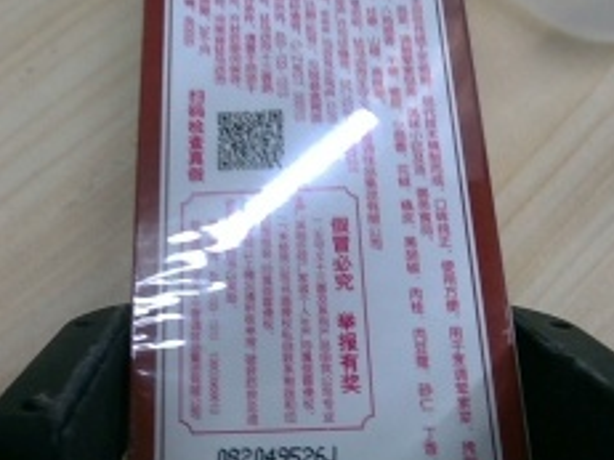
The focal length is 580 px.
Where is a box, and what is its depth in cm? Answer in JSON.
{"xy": [328, 426], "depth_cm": 7.8}
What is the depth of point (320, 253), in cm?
8.4
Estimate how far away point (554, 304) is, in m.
0.11
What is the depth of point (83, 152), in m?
0.13
